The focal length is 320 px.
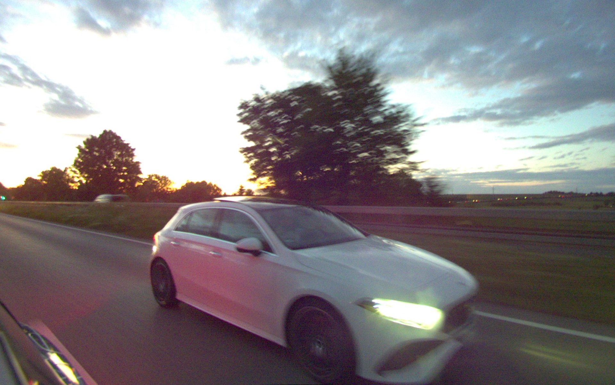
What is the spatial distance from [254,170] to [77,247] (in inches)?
739

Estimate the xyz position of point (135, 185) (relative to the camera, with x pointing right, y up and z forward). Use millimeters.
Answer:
(-30153, 974, 57807)

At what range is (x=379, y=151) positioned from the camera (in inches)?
796

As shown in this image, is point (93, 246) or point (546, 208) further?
point (93, 246)

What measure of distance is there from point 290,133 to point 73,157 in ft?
157

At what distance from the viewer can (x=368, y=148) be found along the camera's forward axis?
786 inches

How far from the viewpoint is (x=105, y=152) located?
54.1m

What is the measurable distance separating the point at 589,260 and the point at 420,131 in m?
17.6

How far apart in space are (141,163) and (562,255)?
67.4 m

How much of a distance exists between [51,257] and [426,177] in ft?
63.2

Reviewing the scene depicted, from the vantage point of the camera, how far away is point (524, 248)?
524 centimetres

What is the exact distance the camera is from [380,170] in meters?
20.7

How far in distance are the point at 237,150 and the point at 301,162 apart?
324 inches

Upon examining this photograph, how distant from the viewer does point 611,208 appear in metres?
5.87

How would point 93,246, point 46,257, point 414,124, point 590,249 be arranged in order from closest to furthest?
point 590,249
point 46,257
point 93,246
point 414,124

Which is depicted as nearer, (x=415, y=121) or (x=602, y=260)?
(x=602, y=260)

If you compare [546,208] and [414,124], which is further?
[414,124]

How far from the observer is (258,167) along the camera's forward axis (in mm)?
27514

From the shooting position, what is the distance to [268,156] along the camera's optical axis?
2638cm

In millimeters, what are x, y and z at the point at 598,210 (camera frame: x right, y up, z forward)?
(5350, -338, 5780)

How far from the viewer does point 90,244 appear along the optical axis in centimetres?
1015

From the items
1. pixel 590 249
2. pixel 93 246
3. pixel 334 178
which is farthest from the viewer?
pixel 334 178

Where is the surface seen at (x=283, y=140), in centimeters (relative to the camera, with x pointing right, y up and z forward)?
(-177, 451, 2903)
